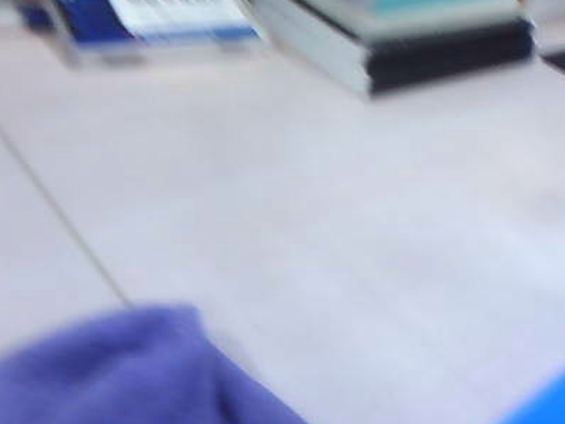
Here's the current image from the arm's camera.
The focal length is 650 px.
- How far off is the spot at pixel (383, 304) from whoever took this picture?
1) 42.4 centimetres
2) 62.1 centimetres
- 1
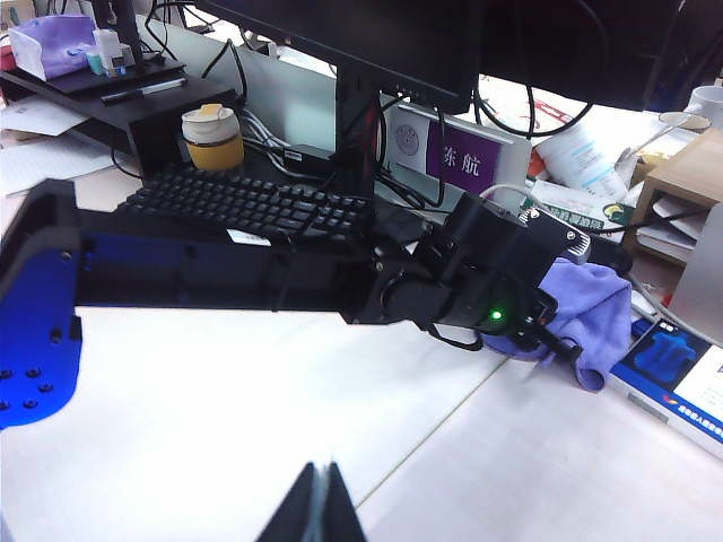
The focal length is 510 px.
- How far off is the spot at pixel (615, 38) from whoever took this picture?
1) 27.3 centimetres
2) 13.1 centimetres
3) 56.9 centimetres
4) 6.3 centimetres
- 3
